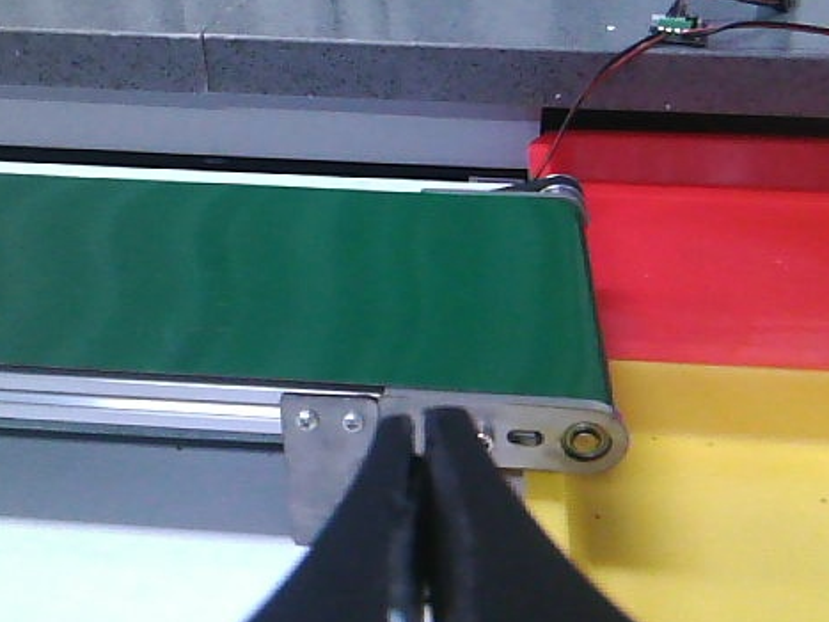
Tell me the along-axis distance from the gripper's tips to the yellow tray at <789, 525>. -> 0.173 m
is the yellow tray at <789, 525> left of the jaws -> No
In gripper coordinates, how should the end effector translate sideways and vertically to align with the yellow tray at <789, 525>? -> Right: 0.135 m, then down: 0.142 m
